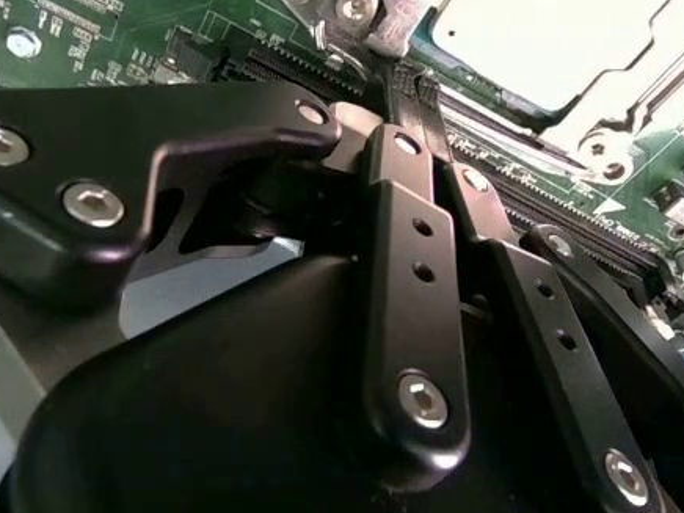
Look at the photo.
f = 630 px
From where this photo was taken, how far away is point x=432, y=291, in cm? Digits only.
8.7
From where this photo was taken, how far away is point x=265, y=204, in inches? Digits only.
4.5
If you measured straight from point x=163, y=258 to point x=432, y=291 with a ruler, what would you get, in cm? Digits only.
4.4
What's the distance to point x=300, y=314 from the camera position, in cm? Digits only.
8.3
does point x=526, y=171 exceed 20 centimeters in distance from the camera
No
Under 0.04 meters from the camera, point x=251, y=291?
No
